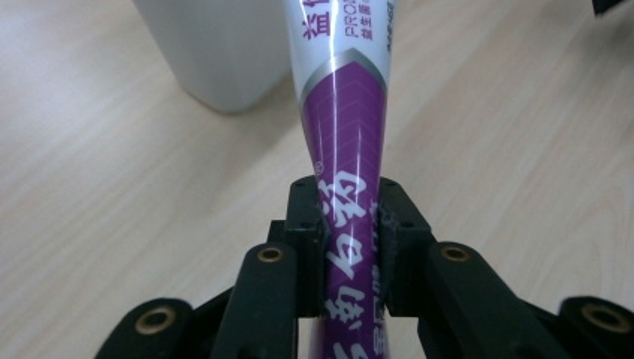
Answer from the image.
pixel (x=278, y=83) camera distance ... 9.4 inches
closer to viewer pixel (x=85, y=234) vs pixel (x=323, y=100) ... pixel (x=323, y=100)
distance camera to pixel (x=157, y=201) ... 7.7 inches
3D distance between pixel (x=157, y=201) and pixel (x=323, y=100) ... 6.0 inches
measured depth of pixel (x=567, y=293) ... 7.0 inches
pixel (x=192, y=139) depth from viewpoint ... 8.5 inches
